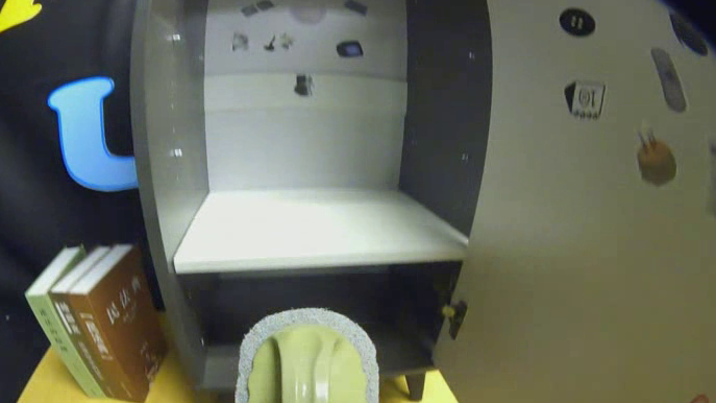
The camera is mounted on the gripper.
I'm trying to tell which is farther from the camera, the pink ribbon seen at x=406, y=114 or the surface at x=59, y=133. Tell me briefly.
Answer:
I'd need a view that shows the pink ribbon, and this one doesn't.
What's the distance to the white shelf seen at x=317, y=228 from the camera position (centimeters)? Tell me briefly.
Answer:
Looking through the camera, the white shelf seen at x=317, y=228 is about 42.6 cm away.
